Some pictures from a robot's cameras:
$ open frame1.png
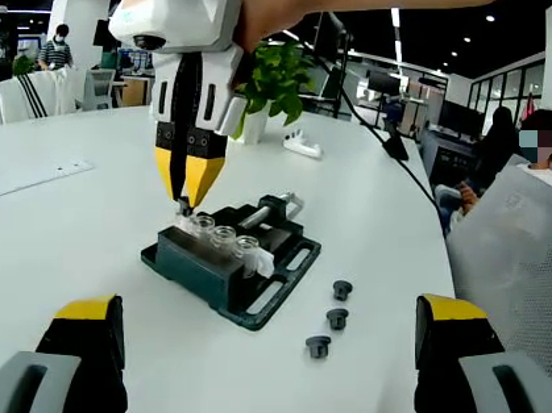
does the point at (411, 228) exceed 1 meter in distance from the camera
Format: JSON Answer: {"result": false}
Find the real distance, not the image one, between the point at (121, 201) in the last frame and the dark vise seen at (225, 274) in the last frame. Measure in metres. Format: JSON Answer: {"result_m": 0.226}
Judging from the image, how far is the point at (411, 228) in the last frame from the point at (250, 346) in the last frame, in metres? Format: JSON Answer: {"result_m": 0.340}
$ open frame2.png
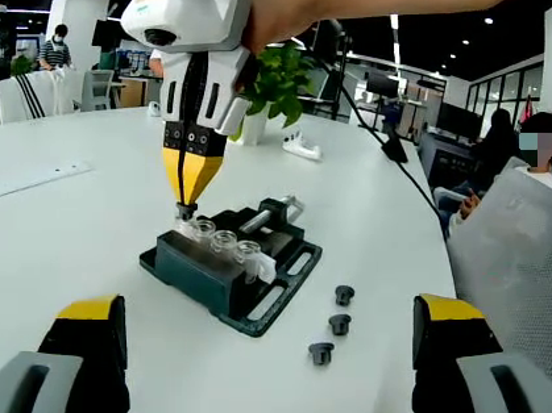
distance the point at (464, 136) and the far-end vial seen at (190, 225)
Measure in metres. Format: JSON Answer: {"result_m": 3.393}
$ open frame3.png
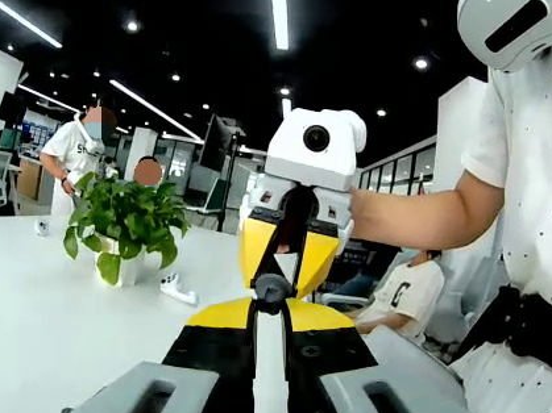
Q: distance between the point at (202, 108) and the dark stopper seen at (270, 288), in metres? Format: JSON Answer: {"result_m": 5.482}
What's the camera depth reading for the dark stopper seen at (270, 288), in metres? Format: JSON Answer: {"result_m": 0.127}
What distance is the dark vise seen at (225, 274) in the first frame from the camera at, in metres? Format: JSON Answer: {"result_m": 0.194}
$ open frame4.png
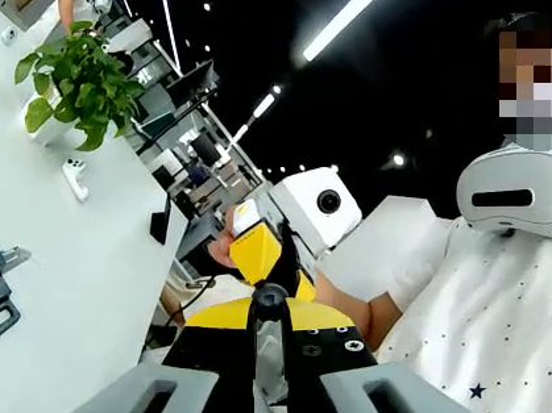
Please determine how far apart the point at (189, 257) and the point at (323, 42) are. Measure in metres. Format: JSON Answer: {"result_m": 2.479}
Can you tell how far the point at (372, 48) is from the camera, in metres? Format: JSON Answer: {"result_m": 2.329}
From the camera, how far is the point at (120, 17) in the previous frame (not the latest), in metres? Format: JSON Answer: {"result_m": 2.381}
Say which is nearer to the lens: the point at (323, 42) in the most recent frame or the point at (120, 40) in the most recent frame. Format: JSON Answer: {"result": "point at (323, 42) in the most recent frame"}
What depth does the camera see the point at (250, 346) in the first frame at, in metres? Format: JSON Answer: {"result_m": 0.185}
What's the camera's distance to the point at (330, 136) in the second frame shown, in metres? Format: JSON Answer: {"result_m": 1.112}
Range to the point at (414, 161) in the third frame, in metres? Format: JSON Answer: {"result_m": 4.010}
